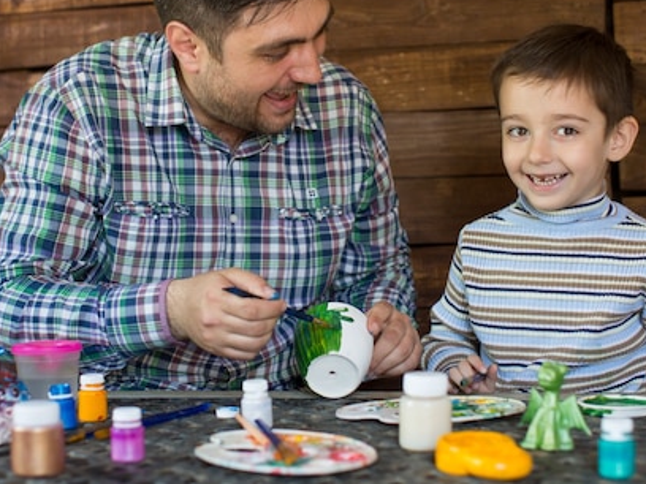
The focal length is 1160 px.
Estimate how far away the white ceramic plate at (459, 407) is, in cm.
146.6
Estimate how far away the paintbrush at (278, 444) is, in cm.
120.2
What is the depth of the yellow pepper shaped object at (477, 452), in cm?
113.4
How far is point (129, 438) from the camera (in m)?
1.229
